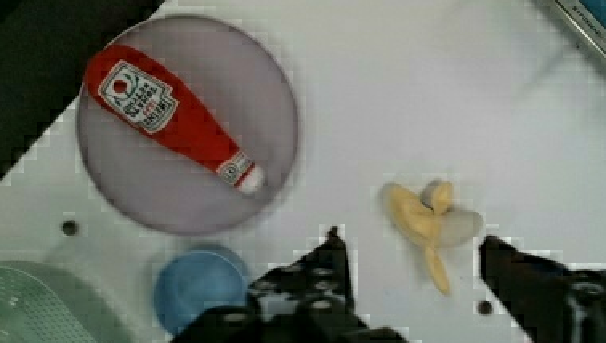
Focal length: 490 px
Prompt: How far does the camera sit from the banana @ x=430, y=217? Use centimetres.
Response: 57.7 cm.

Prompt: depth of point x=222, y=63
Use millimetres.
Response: 583 mm.

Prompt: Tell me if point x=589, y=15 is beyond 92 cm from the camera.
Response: Nope.

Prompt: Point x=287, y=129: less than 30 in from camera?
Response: Yep.

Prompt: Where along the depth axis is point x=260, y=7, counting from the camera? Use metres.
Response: 0.596 m.

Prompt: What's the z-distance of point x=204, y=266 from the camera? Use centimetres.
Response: 58.2 cm.

